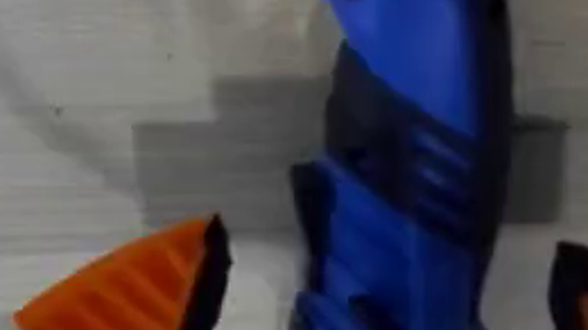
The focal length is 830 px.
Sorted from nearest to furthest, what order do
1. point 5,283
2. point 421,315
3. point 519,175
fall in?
1. point 421,315
2. point 519,175
3. point 5,283

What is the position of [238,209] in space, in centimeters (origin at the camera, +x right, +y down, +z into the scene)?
(-1.6, 1.3, 24.0)

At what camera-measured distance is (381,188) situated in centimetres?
19.7

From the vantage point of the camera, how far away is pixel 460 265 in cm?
20.4

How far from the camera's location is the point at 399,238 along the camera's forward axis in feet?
0.66

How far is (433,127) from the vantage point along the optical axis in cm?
18.9

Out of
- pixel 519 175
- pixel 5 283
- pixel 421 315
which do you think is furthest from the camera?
pixel 5 283

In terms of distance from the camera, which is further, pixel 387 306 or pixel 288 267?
pixel 288 267

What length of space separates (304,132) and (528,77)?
63 millimetres

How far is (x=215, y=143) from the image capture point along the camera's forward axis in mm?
232

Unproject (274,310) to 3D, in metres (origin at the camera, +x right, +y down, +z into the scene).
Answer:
(-0.006, 0.045, 0.255)

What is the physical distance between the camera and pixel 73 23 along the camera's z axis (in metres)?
0.22

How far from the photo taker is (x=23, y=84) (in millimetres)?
228

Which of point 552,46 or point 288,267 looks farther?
point 288,267

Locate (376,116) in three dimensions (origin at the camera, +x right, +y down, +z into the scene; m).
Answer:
(0.019, -0.011, 0.193)

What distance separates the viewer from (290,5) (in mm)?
215

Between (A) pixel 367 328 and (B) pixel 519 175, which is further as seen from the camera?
(B) pixel 519 175

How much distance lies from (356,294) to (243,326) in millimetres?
60

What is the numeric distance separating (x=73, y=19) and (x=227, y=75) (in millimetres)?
41

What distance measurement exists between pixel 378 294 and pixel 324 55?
64mm

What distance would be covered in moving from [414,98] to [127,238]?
0.10 m

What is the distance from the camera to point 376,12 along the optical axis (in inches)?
7.21

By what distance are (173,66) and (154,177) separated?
0.109 feet
